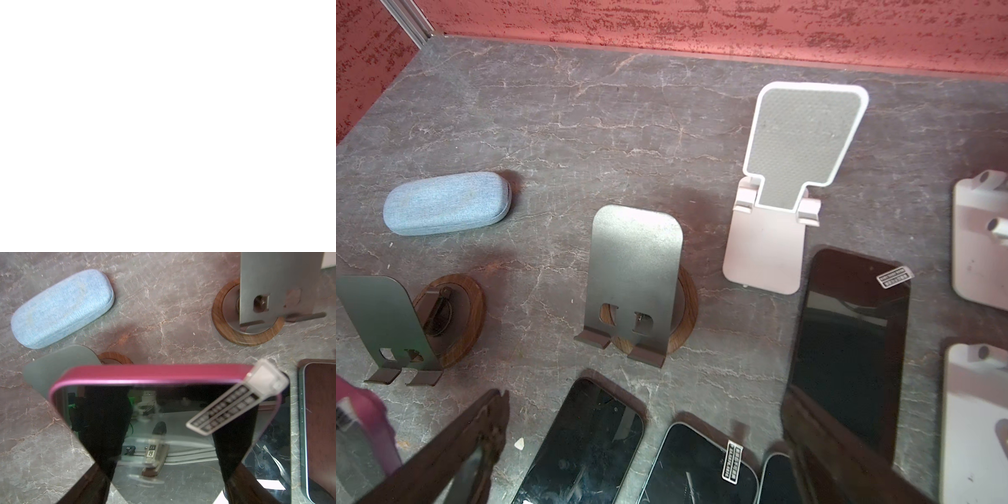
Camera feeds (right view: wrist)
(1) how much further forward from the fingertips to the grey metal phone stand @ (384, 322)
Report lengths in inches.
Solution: 4.8 in along the approach axis.
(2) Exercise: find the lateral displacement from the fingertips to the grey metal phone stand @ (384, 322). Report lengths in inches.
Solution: 8.2 in to the left or so.
